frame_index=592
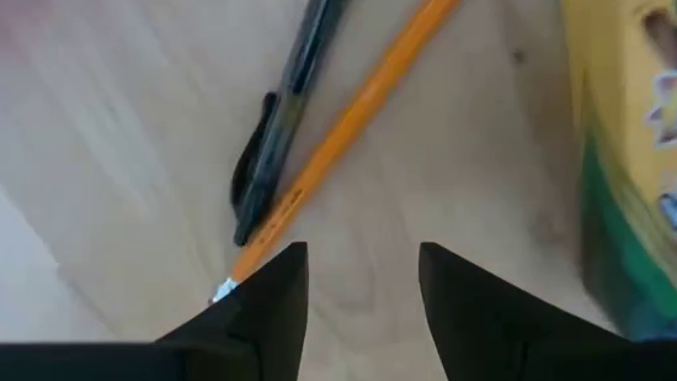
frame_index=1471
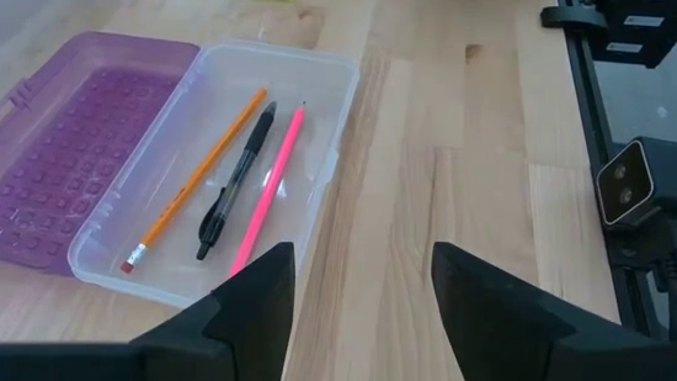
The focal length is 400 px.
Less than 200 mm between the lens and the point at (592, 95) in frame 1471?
no
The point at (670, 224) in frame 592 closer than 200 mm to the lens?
yes
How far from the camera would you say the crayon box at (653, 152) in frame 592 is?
Its depth is about 94 mm.
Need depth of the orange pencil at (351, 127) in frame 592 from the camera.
About 127 mm from the camera.
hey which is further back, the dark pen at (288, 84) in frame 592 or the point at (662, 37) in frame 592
The dark pen at (288, 84) in frame 592, it's more distant.
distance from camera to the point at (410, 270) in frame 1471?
About 253 mm.
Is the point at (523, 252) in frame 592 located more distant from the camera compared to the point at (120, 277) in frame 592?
no
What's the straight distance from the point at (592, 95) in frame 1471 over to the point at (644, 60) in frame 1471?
It's about 383 mm.
